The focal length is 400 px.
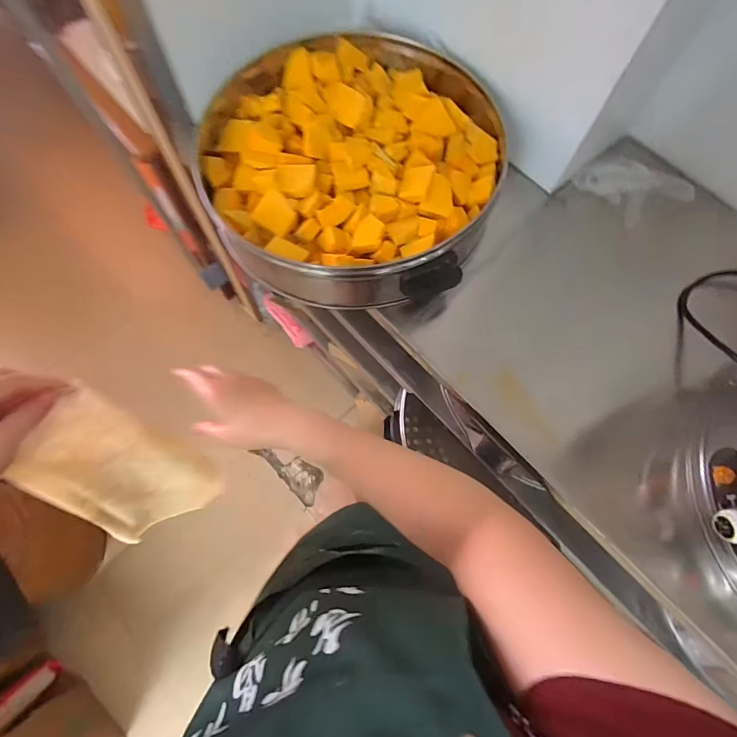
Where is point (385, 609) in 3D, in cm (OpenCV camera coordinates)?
(1.2, 17.2, 28.8)

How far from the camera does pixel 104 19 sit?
60.4 cm

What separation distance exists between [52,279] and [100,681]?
1451 mm

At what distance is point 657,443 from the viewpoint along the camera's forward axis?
2.141 ft

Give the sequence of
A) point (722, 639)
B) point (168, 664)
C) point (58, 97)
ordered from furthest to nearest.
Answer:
1. point (58, 97)
2. point (168, 664)
3. point (722, 639)

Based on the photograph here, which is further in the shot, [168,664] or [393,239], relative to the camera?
[168,664]

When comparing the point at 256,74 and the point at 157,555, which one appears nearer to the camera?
the point at 256,74

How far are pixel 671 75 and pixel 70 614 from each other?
2062 millimetres

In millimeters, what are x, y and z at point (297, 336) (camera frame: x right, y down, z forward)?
(-238, -108, 1349)

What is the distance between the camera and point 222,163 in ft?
2.335

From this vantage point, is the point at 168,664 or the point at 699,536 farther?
the point at 168,664

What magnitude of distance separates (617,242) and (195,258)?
1.161 m

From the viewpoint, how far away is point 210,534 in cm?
130.8

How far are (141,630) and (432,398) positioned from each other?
1.145 m

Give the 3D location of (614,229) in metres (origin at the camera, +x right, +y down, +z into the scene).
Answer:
(0.463, -0.262, 0.760)

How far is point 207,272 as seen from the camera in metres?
1.336

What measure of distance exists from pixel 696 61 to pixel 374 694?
1241 mm

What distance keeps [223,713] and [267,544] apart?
3.653 feet

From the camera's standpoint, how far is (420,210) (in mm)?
645

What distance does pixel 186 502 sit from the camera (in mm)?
669

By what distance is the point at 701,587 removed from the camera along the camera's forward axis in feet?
1.982

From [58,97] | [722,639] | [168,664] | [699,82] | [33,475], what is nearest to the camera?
[33,475]

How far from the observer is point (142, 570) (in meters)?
1.225
